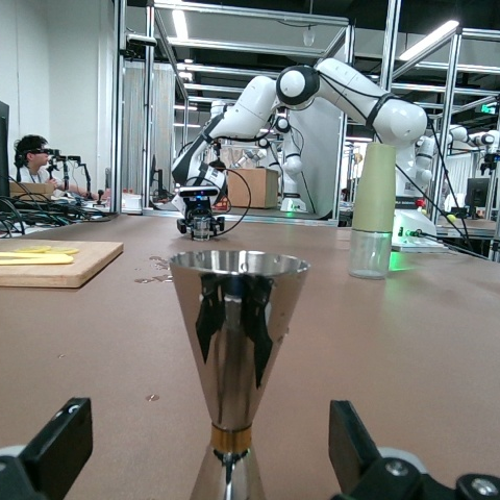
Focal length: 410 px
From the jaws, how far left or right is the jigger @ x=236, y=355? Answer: 10 millimetres right
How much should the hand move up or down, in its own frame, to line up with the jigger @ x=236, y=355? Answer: 33 millimetres up
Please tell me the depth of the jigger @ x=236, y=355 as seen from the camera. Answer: 129 millimetres
